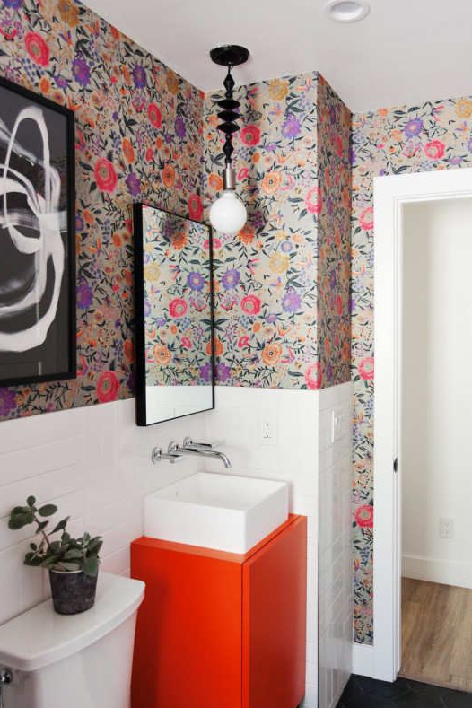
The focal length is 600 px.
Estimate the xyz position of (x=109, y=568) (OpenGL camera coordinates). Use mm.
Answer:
(-387, -659, -1846)

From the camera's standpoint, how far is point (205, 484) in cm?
232

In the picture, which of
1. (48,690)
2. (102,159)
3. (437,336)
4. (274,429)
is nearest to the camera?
(48,690)

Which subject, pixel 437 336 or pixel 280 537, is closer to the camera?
pixel 280 537

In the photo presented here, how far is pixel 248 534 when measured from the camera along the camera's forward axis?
182 cm

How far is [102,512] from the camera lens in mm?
1795

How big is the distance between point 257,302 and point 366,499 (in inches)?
39.4

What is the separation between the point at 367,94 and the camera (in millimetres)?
2404

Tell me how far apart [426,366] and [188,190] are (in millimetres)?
1851

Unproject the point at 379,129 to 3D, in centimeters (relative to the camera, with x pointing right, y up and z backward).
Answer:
(61, 96, -257)

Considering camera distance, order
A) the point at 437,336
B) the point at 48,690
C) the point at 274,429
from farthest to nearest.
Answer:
the point at 437,336, the point at 274,429, the point at 48,690

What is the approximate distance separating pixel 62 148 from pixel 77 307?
423 mm

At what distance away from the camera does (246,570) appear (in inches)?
68.7

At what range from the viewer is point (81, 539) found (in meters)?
1.48

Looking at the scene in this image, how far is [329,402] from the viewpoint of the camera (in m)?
2.30

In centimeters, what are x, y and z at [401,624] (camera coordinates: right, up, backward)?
(83, -136, -300)

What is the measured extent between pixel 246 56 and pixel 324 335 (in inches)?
39.5

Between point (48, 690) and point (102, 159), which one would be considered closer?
point (48, 690)

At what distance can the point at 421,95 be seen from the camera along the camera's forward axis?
2.40 m

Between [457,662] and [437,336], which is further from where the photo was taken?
[437,336]

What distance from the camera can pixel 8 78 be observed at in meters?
1.46

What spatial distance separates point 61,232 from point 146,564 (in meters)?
1.05

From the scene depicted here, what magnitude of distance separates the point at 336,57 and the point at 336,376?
3.79 feet
